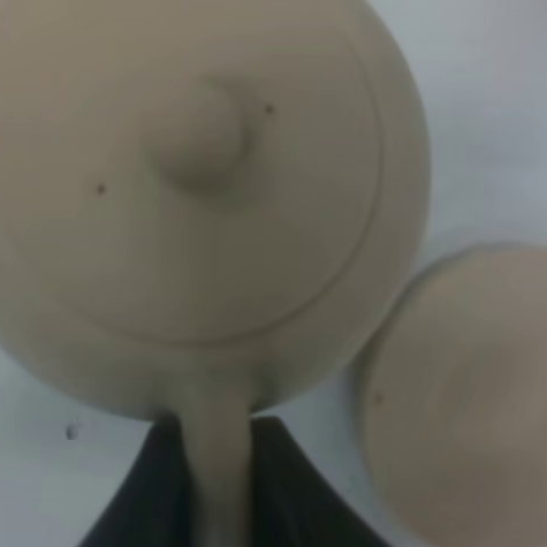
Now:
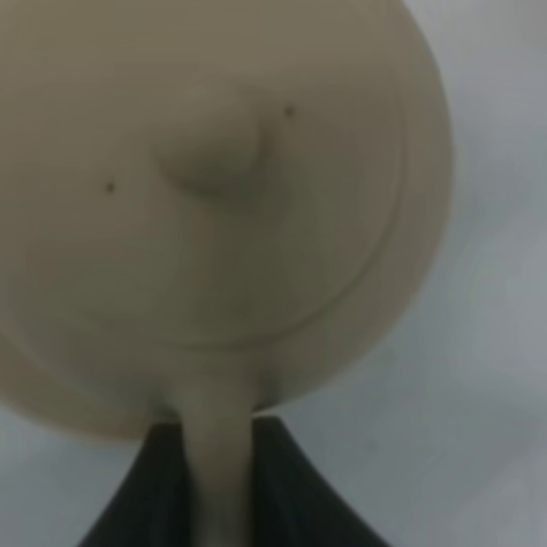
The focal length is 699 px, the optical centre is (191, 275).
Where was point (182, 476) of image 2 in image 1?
on the gripper
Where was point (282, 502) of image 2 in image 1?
on the gripper
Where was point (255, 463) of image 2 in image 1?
on the gripper
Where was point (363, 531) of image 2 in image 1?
on the gripper
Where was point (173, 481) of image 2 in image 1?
on the gripper
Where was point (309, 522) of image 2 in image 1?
on the gripper
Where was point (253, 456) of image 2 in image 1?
on the gripper
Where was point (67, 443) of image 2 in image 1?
out of view
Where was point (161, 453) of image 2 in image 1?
on the gripper
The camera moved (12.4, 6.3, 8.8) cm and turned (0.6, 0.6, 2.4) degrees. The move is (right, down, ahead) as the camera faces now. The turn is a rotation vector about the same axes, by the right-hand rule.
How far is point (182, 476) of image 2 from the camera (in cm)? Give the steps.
Same point in image 1: it moves with the camera, so can't triangulate
Estimated depth ≈ 9.9 cm
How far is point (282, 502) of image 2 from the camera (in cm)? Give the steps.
Same point in image 1: it moves with the camera, so can't triangulate
Estimated depth ≈ 8.9 cm
